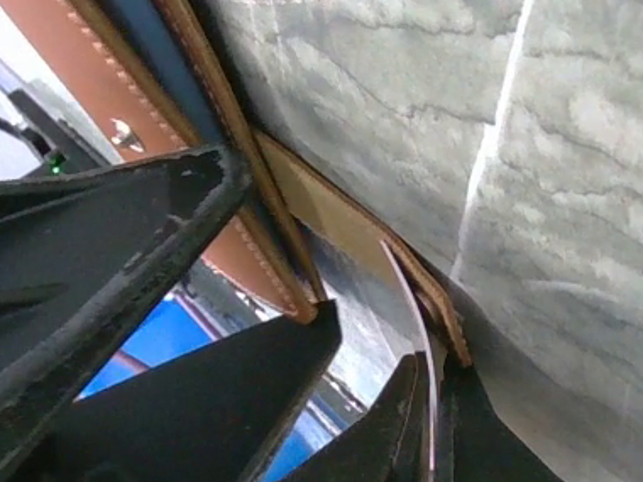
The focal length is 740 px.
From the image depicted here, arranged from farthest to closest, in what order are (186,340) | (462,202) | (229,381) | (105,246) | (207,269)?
(186,340) > (207,269) > (229,381) > (105,246) > (462,202)

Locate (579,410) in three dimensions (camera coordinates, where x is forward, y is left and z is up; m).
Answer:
(0.114, -0.042, -0.028)

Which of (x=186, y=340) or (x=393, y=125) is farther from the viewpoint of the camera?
(x=186, y=340)

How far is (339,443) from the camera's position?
9.5 centimetres

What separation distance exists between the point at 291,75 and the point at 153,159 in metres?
0.03

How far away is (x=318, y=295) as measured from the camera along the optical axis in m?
0.18

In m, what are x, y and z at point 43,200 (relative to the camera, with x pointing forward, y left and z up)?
(0.140, 0.047, 0.007)

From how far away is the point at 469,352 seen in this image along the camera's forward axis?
14.0cm

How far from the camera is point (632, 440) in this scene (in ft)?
0.34

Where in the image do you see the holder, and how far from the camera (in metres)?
(80, 32), 0.143 metres

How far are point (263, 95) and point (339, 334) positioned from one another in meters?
0.06

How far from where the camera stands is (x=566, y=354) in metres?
0.10

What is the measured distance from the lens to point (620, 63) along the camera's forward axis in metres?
0.06

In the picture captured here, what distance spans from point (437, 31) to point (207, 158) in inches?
2.67

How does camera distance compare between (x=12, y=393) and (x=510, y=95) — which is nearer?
(x=510, y=95)

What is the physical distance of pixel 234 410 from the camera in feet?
0.56

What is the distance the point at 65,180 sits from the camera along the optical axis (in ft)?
0.46

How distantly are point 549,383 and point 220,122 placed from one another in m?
0.08
